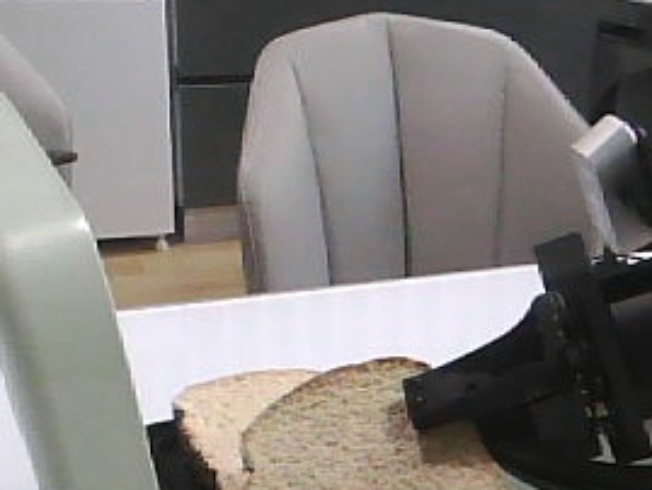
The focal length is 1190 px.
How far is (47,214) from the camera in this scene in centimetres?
35.9

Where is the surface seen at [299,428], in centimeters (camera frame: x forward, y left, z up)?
(52.7, 1.2, -8.1)

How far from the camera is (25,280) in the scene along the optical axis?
34.1 centimetres

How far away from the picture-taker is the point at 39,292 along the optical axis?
34.0cm

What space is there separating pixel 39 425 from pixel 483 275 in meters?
0.727

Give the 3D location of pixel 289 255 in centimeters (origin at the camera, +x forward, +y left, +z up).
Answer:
(139.7, 4.2, -1.3)

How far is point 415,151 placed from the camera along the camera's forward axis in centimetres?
151.4

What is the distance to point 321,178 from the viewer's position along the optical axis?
1.458m

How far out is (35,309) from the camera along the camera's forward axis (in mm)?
339

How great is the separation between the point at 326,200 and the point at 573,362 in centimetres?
101.6

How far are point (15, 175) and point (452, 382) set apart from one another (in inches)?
7.74

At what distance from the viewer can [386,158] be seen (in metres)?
1.506

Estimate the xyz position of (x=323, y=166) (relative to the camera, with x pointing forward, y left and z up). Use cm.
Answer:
(146.0, 0.2, 9.6)

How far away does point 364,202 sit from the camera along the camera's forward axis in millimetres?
1491

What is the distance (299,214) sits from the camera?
1.411m

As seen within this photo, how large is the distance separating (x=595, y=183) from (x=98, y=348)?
0.754ft
